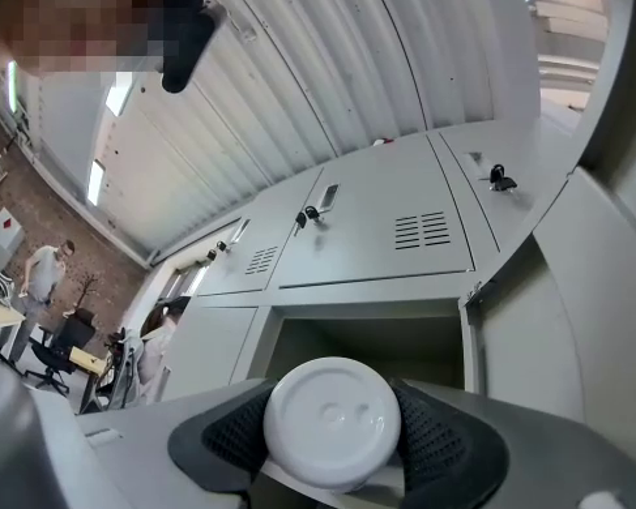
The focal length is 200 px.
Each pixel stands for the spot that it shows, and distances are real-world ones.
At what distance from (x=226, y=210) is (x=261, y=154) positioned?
0.90 meters

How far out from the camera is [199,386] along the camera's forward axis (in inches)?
9.64

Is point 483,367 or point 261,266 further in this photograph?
point 261,266

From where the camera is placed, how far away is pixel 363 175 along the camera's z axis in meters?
0.40

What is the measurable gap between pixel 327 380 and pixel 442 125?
166.0 cm

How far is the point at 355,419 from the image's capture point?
0.06 meters

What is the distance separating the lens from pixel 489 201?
203mm

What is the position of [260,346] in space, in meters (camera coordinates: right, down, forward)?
(-0.080, 0.123, 0.245)

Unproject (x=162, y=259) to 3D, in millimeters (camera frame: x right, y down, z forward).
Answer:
(-3015, 15, 3345)

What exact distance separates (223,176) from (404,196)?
2.12 meters

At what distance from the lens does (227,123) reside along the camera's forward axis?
1.48 m

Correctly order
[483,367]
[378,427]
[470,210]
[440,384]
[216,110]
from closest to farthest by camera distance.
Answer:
1. [378,427]
2. [483,367]
3. [470,210]
4. [440,384]
5. [216,110]

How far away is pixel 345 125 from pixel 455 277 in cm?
148.6

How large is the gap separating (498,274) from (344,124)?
152.8 centimetres

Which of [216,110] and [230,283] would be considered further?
[216,110]

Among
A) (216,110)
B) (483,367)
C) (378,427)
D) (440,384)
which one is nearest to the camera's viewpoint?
(378,427)

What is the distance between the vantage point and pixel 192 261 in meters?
2.94

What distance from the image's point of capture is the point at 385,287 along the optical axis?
0.20 m

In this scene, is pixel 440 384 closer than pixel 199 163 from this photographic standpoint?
Yes

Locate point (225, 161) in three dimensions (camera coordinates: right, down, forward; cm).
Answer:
(-90.2, -91.9, 179.0)

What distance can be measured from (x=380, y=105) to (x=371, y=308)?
1.45 metres

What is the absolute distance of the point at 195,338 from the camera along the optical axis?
331 mm

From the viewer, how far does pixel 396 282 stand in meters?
0.20
